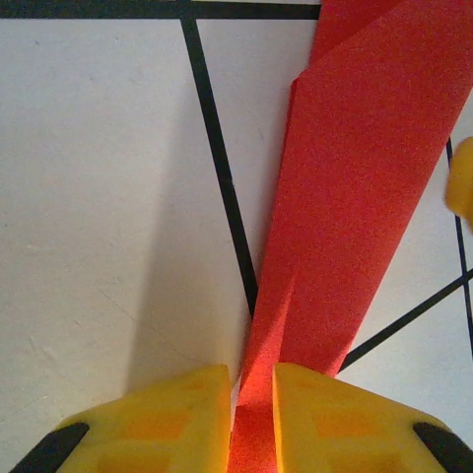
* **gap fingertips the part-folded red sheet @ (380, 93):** 8.4cm
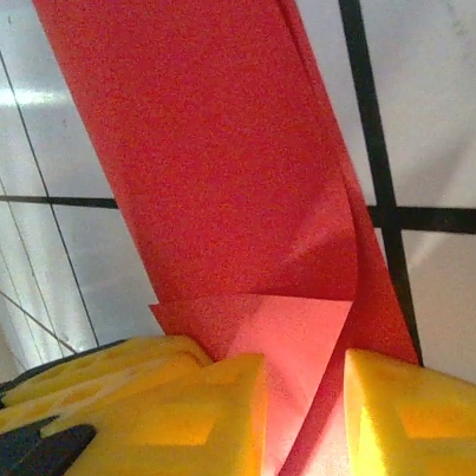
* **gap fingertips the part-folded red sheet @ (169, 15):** 7.9cm
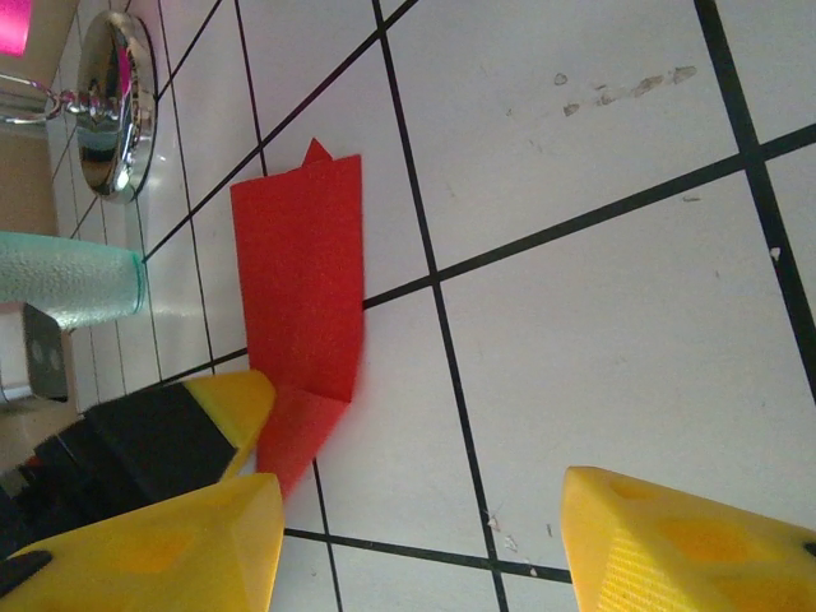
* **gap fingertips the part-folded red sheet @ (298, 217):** 17.5cm
